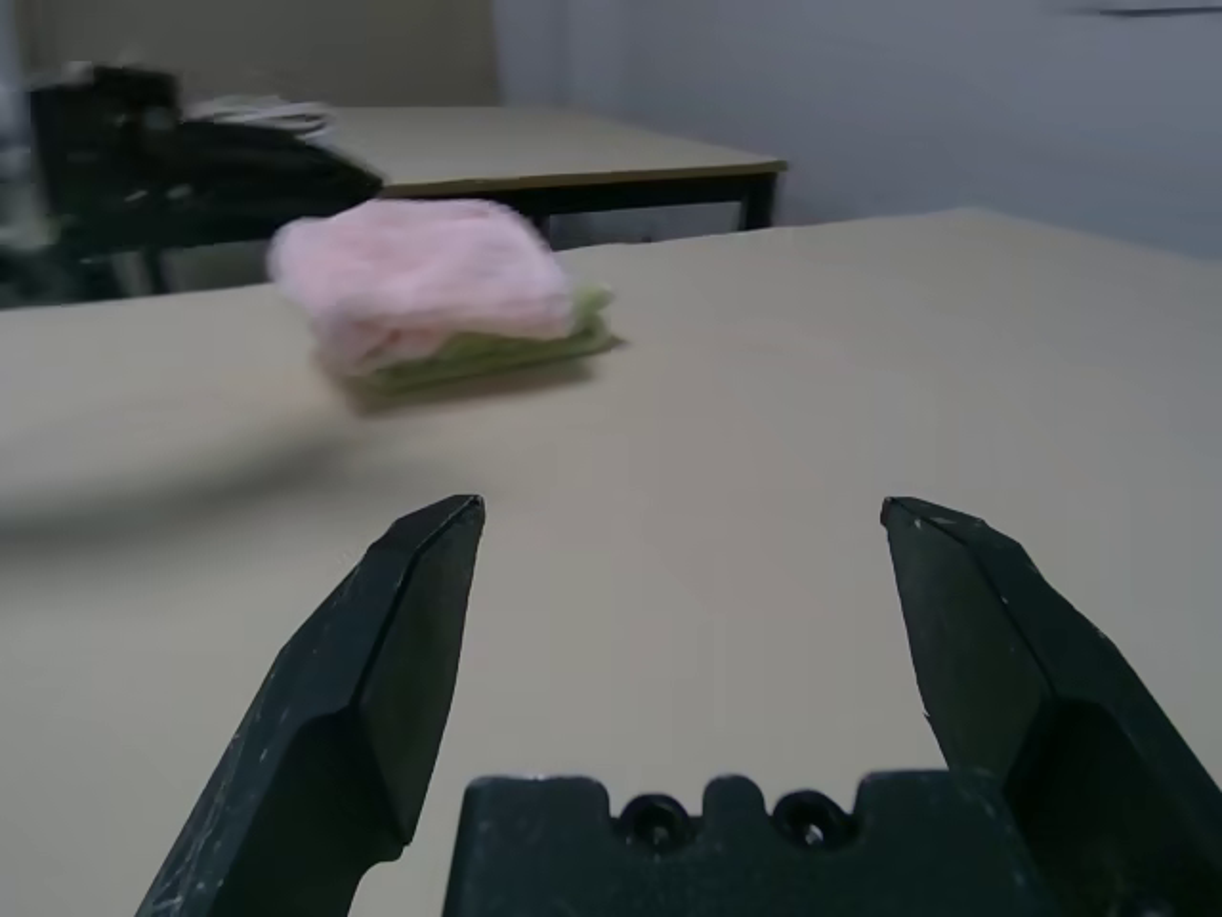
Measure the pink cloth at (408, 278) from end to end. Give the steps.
Physical size: about 16.1 cm
Opposite edges: (290, 299), (550, 254)
Size in the image = sqrt((550 - 290)^2 + (299 - 254)^2) = 264 px
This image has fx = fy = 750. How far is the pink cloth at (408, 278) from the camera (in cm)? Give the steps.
Distance = focal length * physical size / size in the image = 750 * 16.1 / 264 = 45.7 cm
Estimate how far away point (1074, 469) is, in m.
0.403
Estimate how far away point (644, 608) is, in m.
0.290
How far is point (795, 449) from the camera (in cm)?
41.0
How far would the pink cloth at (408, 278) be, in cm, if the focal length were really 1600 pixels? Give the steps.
Distance = focal length * physical size / size in the image = 1600 * 16.1 / 264 = 97.6 cm
